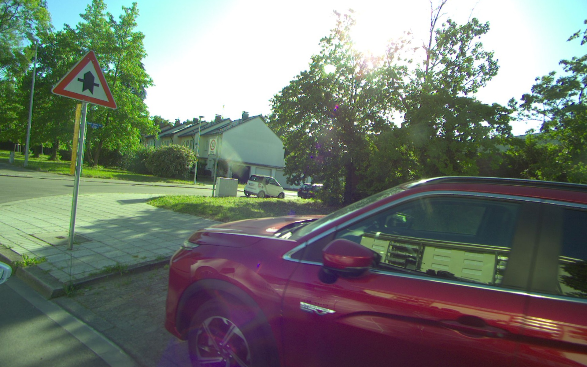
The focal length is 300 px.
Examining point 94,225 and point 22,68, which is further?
point 22,68

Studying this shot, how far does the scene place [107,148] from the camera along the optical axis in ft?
104

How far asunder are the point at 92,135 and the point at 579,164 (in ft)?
102

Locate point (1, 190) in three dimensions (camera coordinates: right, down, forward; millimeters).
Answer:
(-10214, -59, 10522)

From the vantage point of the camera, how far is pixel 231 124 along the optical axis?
46.4m

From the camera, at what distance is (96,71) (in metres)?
4.45

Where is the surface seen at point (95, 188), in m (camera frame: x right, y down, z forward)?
(-9.67, -0.16, 14.67)

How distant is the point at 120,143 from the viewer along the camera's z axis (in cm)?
2629

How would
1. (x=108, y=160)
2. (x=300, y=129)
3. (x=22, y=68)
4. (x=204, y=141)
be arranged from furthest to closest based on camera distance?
(x=204, y=141)
(x=108, y=160)
(x=22, y=68)
(x=300, y=129)

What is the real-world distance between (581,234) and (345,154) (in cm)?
1386

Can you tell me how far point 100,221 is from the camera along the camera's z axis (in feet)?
22.3

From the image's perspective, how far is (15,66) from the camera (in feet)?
80.0

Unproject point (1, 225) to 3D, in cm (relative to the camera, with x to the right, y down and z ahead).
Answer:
(-546, 61, 561)

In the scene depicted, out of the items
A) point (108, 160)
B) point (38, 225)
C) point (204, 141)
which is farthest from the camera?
point (204, 141)

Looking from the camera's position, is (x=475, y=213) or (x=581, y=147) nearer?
(x=475, y=213)

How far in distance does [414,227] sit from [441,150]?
921 centimetres

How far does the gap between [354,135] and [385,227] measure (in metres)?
14.3

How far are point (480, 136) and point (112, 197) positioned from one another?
12.8 meters

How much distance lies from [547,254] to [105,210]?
30.1 ft

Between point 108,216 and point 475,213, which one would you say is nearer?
point 475,213

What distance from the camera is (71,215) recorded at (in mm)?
7185

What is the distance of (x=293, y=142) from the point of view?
15.7 m

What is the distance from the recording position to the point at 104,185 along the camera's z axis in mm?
16792
